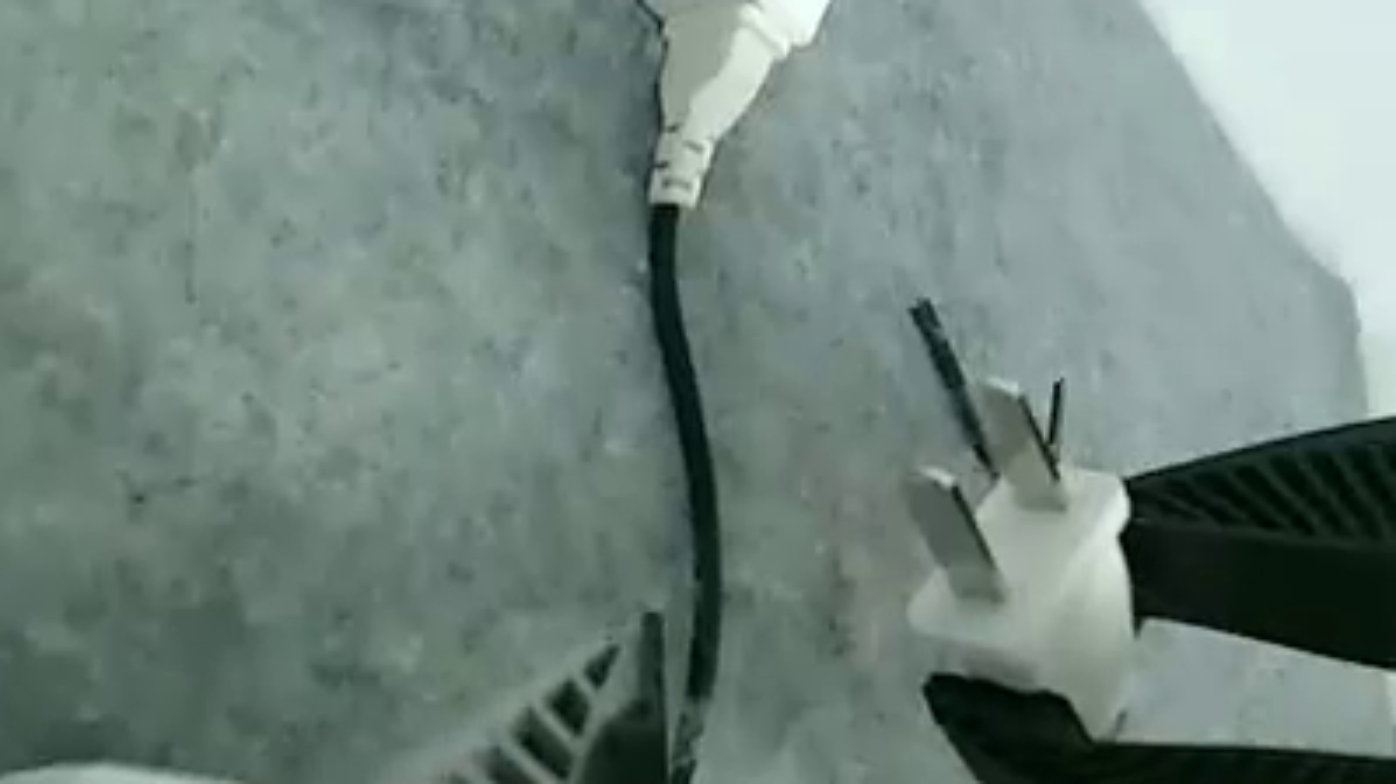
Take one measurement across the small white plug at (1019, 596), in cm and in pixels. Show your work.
Actual size ≈ 2.4 cm
Opposite edges: (969, 662), (1112, 476)
Size in pixels = √((1112 − 969)² + (662 − 476)²) = 235 px
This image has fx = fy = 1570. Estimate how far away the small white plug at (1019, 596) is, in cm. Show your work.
Distance from the camera = focal length × actual size / size in pixels = 1570 × 2.4 / 235 = 16.0 cm
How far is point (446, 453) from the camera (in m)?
0.222
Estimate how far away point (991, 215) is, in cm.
39.6
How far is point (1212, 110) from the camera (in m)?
0.577
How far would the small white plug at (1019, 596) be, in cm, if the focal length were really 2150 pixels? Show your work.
Distance from the camera = focal length × actual size / size in pixels = 2150 × 2.4 / 235 = 22.0 cm
